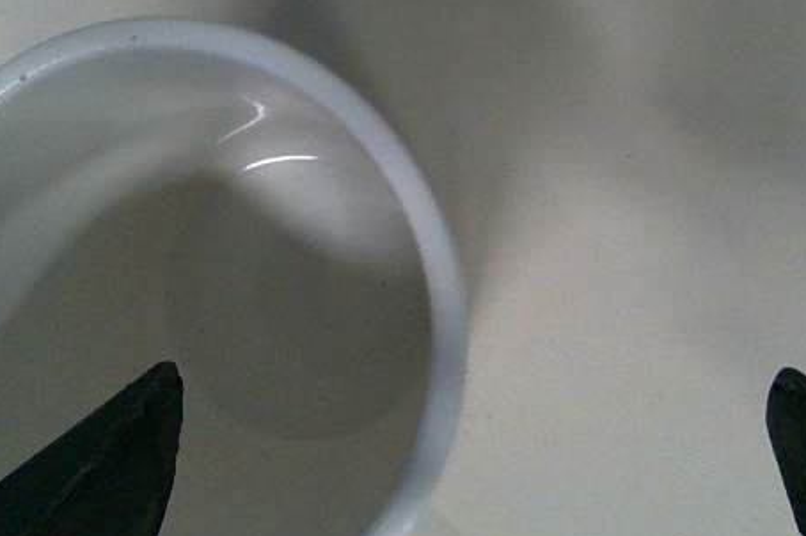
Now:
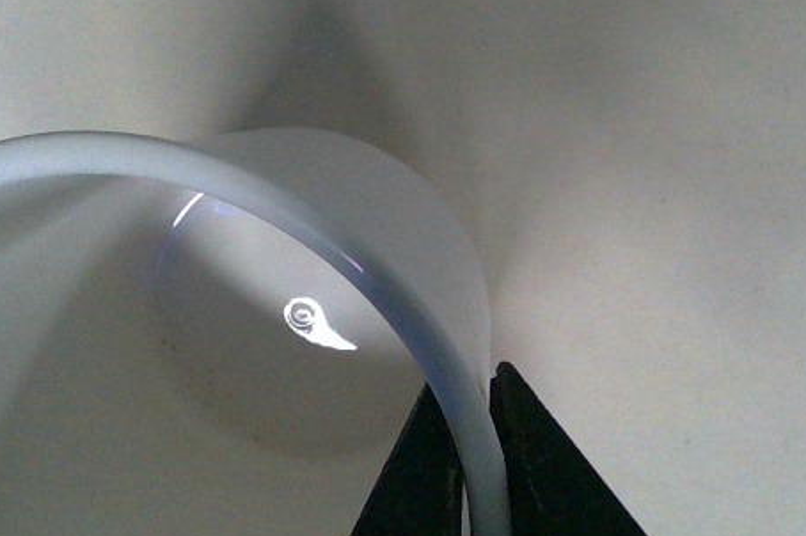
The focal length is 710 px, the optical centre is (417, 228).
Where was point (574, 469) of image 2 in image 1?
on the gripper
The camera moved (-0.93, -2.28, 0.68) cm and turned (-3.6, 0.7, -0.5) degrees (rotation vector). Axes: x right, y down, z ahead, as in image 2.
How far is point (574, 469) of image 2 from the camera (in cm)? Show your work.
In image 1: it moves with the camera, so can't triangulate
Depth: about 7.6 cm
